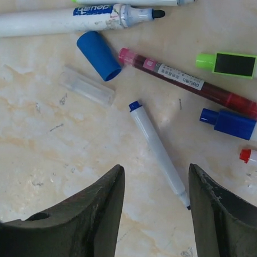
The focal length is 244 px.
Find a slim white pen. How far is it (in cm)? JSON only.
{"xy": [158, 149], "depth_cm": 17.4}
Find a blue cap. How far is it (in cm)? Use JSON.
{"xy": [98, 55], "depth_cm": 15.7}
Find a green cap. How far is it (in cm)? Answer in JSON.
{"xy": [230, 64], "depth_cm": 14.1}
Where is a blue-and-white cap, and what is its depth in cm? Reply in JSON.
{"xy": [233, 124], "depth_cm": 14.9}
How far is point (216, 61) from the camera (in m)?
0.142
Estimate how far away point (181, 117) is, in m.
0.167
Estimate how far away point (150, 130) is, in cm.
17.1
